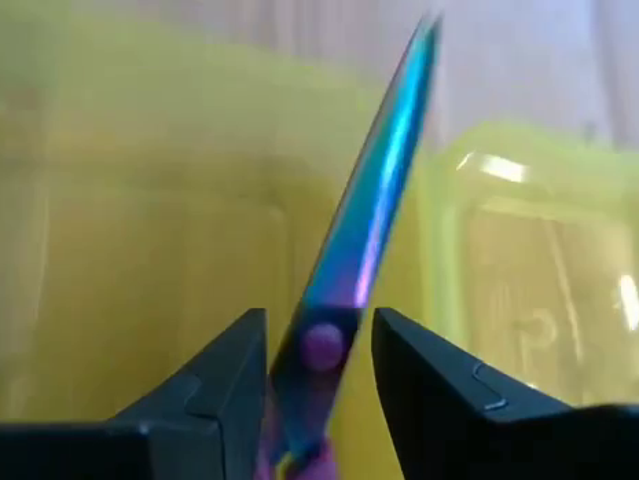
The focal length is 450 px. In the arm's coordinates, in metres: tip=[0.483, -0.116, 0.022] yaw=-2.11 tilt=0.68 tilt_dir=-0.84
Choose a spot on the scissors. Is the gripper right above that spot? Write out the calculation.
Scissors: pixel (359, 262)
Spot straight below the gripper: (320, 325)
Offset right in the picture ≈ 0.006 m
Offset up in the picture ≈ 0.013 m
Picture right, in the arm's axes = (cos(yaw), sin(yaw)) = (cos(-2.11), sin(-2.11)) = (-0.513, -0.858)
Picture up, in the arm's axes = (-sin(yaw), cos(yaw)) = (0.858, -0.513)
Move = offset right × picture right + offset up × picture up = 0.006 × (-0.513, -0.858) + 0.013 × (0.858, -0.513) = (0.008, -0.012) m
Target = tip + move = (0.483, -0.116) + (0.008, -0.012) = (0.491, -0.128) m
Distance to move = √(0.008² + (-0.012)²) = 0.014 m
Lined up (within 0.02 m)? 0.014 < 0.02, so yes
